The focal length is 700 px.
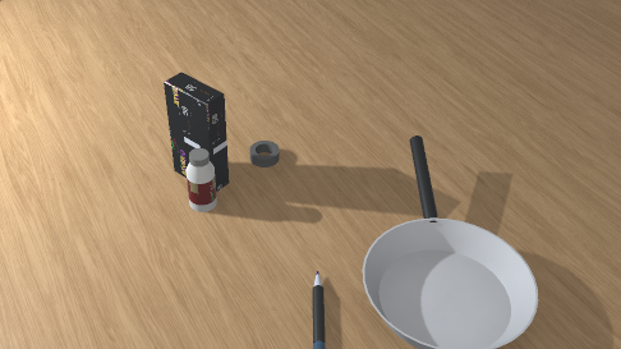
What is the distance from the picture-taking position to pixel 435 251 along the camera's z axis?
1.06 m

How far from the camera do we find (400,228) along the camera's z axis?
1.05 metres

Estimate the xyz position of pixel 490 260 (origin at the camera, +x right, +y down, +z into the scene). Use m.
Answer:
(0.266, 0.127, 1.041)

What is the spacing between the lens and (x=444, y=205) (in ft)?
3.77

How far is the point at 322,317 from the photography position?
0.95m

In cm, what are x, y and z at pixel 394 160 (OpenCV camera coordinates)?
(14.7, -2.4, 123.2)

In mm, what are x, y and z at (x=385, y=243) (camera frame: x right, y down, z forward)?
(110, 102, 1032)

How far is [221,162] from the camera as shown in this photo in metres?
1.13

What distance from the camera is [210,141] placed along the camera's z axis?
1.08m

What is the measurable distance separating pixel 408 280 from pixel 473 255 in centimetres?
11.3

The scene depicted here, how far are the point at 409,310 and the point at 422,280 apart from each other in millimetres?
59

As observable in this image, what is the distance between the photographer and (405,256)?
1.05 metres

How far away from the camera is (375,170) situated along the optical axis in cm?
120.9

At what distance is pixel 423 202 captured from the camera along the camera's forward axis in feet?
3.56

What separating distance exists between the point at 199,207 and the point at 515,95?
2.243ft
